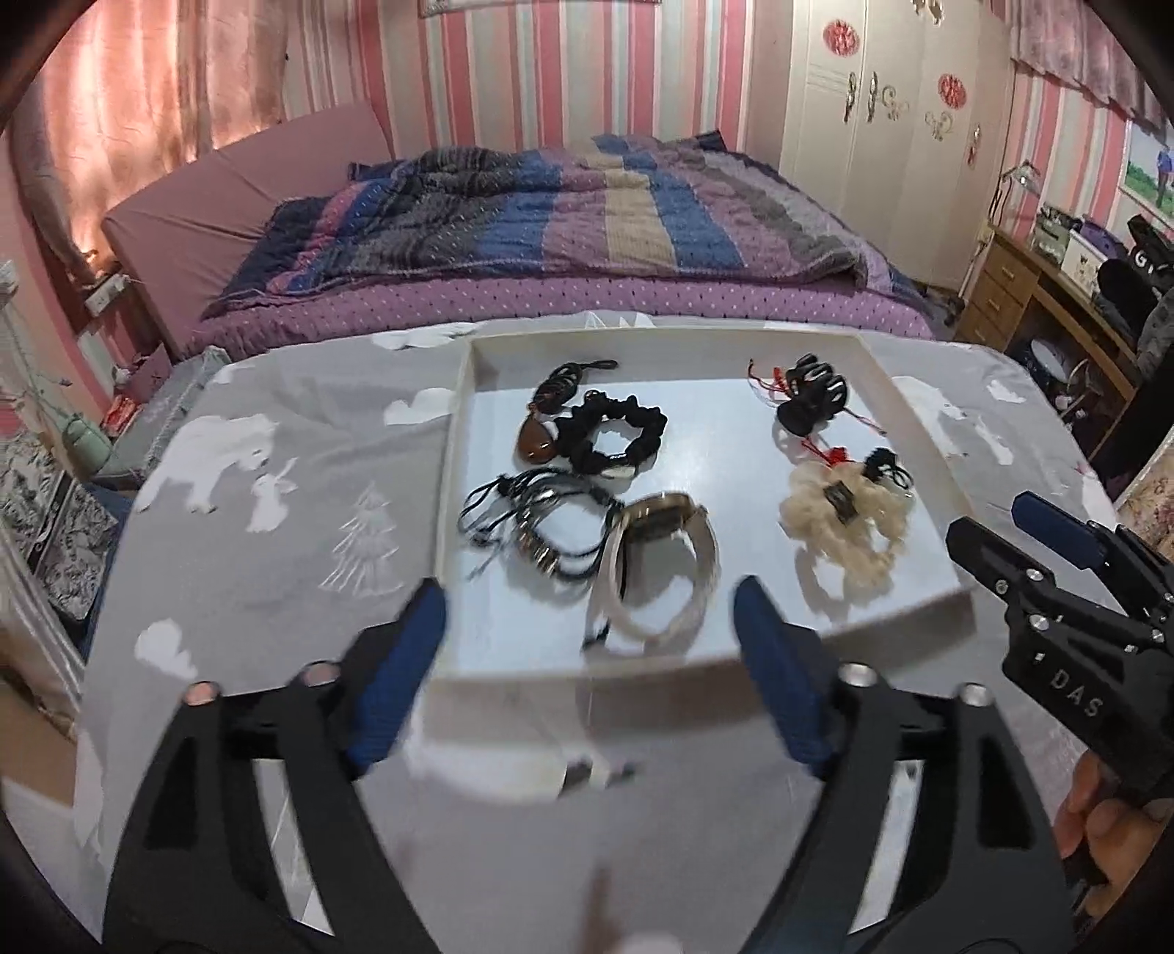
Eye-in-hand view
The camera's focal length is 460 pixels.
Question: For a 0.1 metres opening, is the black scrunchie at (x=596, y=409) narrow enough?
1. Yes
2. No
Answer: 1

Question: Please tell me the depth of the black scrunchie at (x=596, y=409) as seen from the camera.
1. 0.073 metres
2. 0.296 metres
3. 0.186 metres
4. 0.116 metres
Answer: 2

